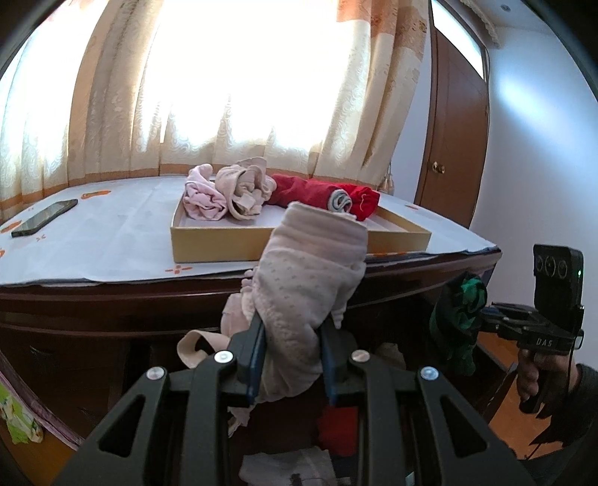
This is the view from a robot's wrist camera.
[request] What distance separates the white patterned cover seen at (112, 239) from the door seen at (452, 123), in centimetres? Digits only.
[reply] 134.0
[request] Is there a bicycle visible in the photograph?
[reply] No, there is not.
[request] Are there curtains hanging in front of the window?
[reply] Yes, curtains are hanging in front of the window.
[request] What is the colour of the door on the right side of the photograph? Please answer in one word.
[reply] Brown
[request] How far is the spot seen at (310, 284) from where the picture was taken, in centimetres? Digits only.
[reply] 9.6
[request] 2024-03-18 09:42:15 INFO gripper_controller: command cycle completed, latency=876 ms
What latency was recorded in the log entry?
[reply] The recorded latency was 876 ms.
